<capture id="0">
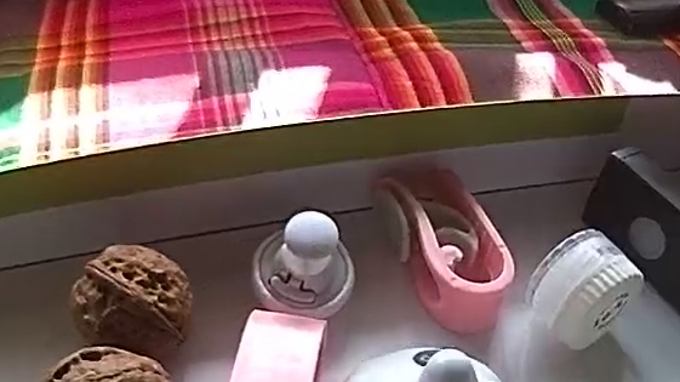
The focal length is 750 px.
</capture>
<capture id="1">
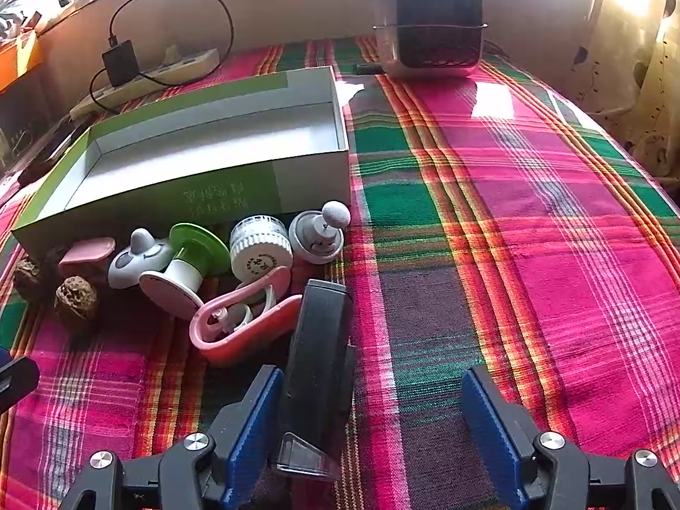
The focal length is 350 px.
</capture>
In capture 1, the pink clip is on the left.
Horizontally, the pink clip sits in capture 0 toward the right.
